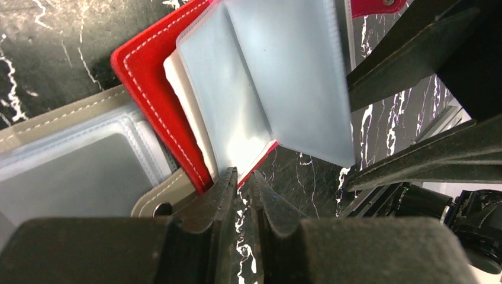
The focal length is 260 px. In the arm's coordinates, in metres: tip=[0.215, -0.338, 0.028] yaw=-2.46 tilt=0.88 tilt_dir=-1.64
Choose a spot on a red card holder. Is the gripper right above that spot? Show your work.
Red card holder: at (138, 57)
Where the gripper would land: (242, 174)
Offset right in the image ≈ -0.056 m
Offset up in the image ≈ 0.062 m
Image right, in the arm's axes = (cos(yaw), sin(yaw)) = (cos(-2.46), sin(-2.46)) = (-0.777, -0.630)
Image up, in the arm's axes = (-sin(yaw), cos(yaw)) = (0.630, -0.777)
Move = offset right × image right + offset up × image up = -0.056 × (-0.777, -0.630) + 0.062 × (0.630, -0.777) = (0.083, -0.013) m
New position = tip + move = (0.215, -0.338) + (0.083, -0.013) = (0.298, -0.351) m
Distance to move = √(0.083² + (-0.013)²) = 0.084 m
Lined up (within 0.02 m)? 0.084 ≥ 0.02, so no
